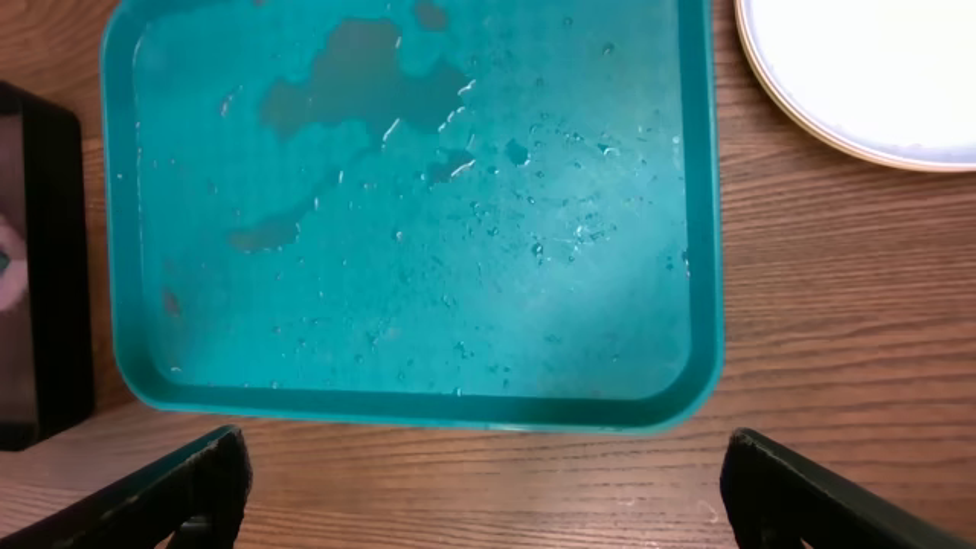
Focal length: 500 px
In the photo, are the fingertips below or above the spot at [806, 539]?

Above

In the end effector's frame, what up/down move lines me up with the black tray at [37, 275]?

7.7 centimetres down

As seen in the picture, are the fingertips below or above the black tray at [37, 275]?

Below

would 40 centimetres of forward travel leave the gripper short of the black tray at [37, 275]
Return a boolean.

False

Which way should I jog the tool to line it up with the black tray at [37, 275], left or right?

left

